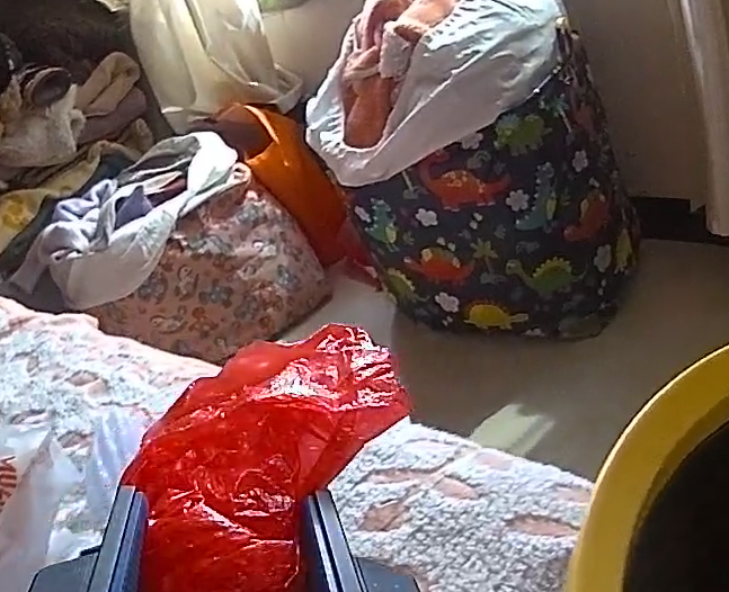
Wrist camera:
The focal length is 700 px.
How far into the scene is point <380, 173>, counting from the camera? Approx. 1.098 m
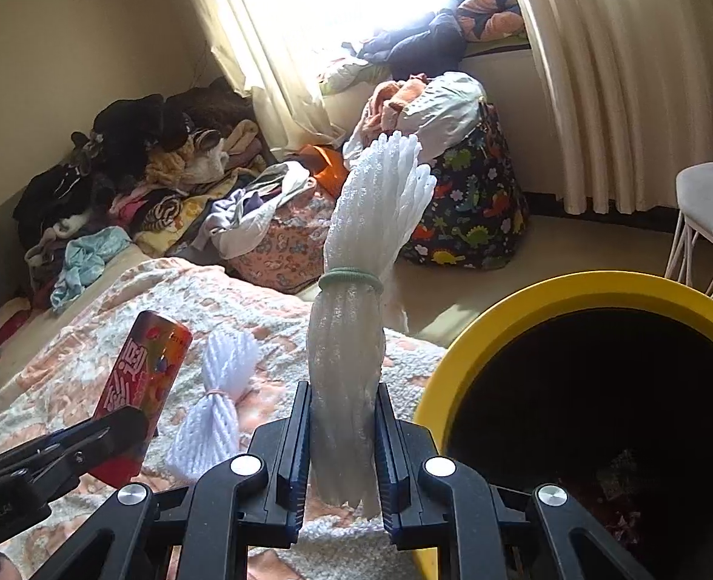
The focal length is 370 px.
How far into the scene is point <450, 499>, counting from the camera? Approx. 0.069 m
